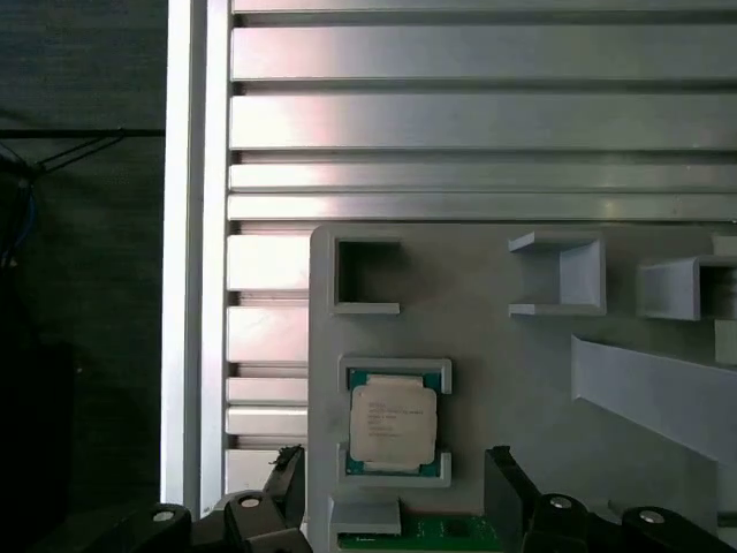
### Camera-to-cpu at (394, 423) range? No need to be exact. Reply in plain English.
From the lens, the cpu at (394, 423) is about 23 cm away.

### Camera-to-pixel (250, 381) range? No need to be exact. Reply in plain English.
From the lens, pixel (250, 381) is about 25 cm away.

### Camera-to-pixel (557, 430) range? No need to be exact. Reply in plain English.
From the lens, pixel (557, 430) is about 24 cm away.

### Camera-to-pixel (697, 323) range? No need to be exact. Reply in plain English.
From the lens, pixel (697, 323) is about 24 cm away.

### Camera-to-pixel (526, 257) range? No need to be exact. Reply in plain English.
From the lens, pixel (526, 257) is about 25 cm away.

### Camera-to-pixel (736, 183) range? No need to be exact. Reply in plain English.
From the lens, pixel (736, 183) is about 25 cm away.

